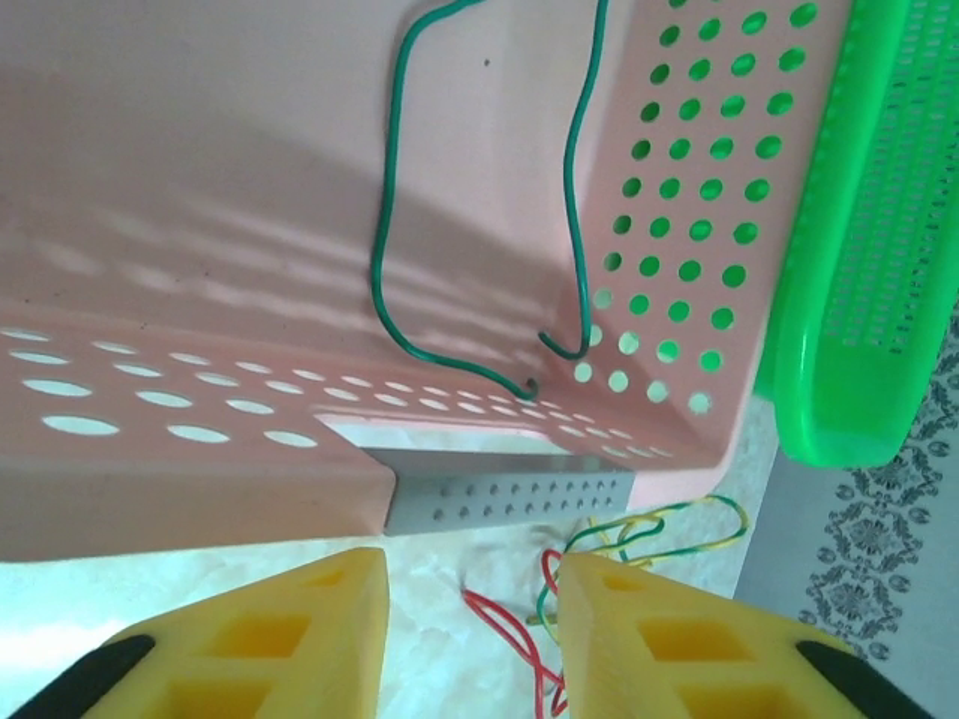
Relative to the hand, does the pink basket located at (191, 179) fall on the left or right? Left
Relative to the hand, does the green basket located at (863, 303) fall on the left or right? Right
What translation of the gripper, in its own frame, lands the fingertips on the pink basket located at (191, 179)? Left by 67mm / up by 51mm / forward by 73mm
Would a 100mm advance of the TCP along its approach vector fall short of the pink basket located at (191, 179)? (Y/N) N
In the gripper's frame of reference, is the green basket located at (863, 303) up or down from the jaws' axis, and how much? Down by 58mm
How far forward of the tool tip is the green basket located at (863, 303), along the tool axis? 288mm
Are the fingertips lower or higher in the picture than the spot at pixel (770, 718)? Higher
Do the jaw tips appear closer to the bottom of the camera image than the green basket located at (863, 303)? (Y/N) Y
